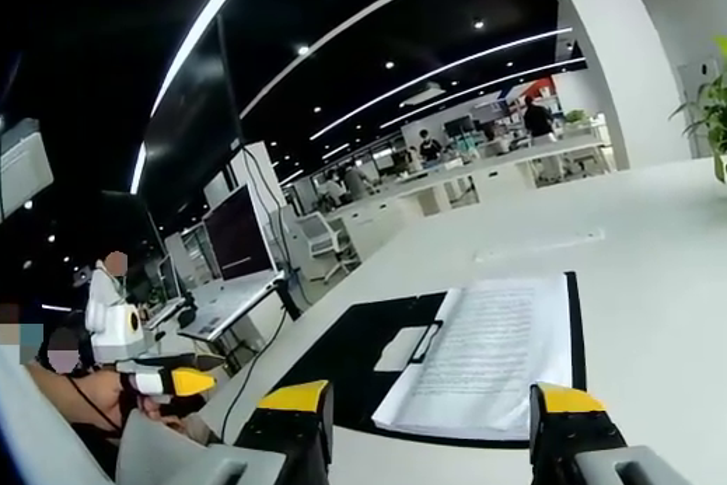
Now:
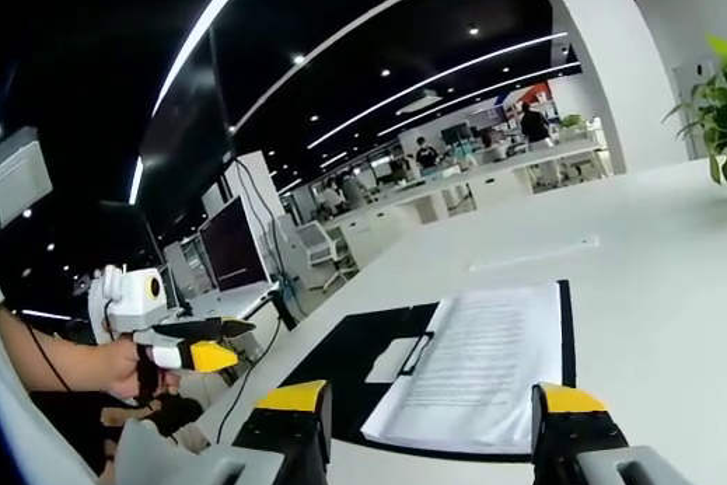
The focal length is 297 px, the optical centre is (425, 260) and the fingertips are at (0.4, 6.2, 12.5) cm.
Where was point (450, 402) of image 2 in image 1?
[461, 390]
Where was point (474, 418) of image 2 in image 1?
[486, 405]
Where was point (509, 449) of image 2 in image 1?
[521, 435]
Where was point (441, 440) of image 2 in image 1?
[453, 427]
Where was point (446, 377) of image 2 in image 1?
[456, 365]
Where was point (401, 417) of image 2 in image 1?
[412, 404]
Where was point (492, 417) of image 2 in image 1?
[504, 403]
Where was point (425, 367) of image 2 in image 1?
[435, 355]
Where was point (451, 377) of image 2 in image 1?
[462, 365]
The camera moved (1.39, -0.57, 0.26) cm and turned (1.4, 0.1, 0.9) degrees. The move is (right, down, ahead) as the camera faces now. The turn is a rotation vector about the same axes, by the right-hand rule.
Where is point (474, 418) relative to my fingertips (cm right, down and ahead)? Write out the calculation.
Match in image 1: (486, 405)
Lens distortion: too large to triangulate
Depth by eye ~ 26.0 cm
Right of the camera ~ 4.8 cm
Down from the camera ~ 15.6 cm
Offset = (right, down, depth) - fingertips = (4.8, 15.6, 26.0) - (0.4, 6.2, 12.5) = (4.4, 9.4, 13.5) cm
Between the fingers? no
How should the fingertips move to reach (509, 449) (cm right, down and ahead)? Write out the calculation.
Match in image 1: (521, 435)
Lens distortion: too large to triangulate
Depth by eye ~ 21.6 cm
Right of the camera ~ 7.4 cm
Down from the camera ~ 16.7 cm
Offset = (right, down, depth) - fingertips = (7.4, 16.7, 21.6) - (0.4, 6.2, 12.5) = (7.0, 10.5, 9.1) cm
Between the fingers? no
